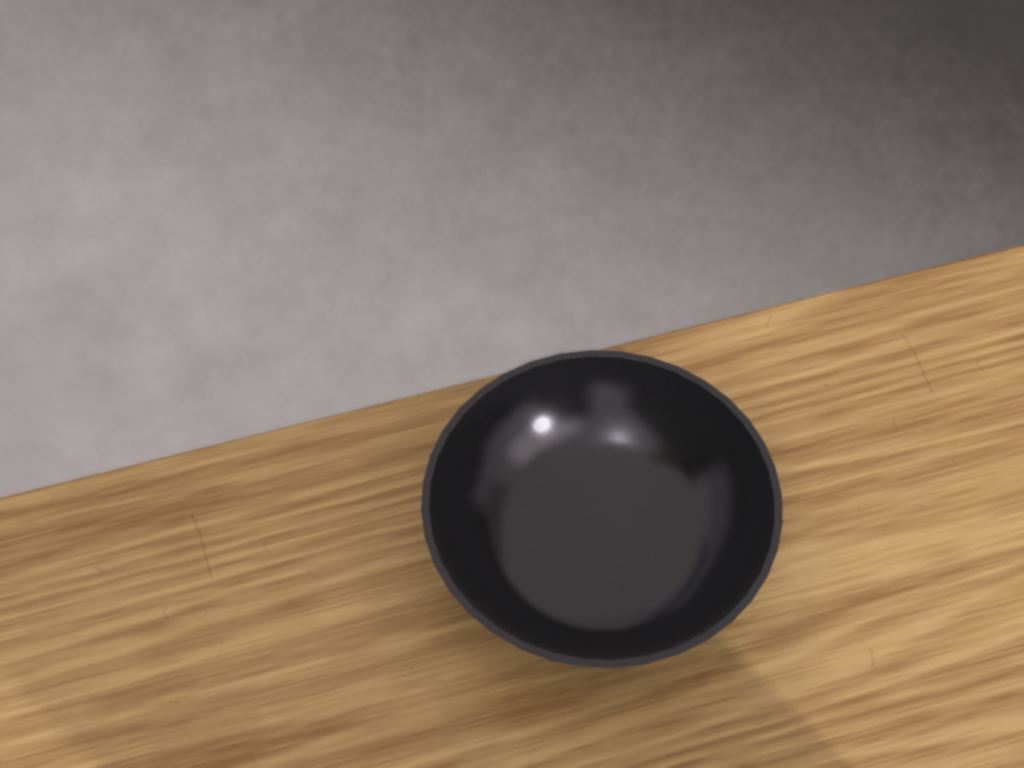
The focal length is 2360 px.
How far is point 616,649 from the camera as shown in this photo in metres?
0.876

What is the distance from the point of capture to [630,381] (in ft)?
3.025

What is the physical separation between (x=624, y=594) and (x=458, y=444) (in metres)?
0.085

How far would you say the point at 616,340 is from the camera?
2079 mm

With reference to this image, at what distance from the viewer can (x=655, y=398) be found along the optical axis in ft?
3.026

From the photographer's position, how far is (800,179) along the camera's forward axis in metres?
2.173

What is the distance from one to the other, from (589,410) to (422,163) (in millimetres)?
1275

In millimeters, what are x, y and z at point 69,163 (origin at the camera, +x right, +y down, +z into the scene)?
(-408, -203, 2177)

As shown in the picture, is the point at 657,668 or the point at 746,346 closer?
the point at 657,668

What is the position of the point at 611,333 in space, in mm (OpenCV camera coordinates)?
(88, -45, 2083)

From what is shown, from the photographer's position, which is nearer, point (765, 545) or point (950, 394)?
point (765, 545)

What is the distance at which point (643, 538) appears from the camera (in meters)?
0.912

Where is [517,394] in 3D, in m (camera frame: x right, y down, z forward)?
(0.002, 0.004, 0.918)

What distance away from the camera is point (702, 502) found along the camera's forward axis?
915 millimetres

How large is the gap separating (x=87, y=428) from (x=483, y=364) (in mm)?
346

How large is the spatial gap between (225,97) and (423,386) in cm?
37.2

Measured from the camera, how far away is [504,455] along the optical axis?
920 mm

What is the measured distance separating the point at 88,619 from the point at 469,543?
147 millimetres

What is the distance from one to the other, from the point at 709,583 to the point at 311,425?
0.172 meters

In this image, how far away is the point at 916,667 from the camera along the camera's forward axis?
2.916ft
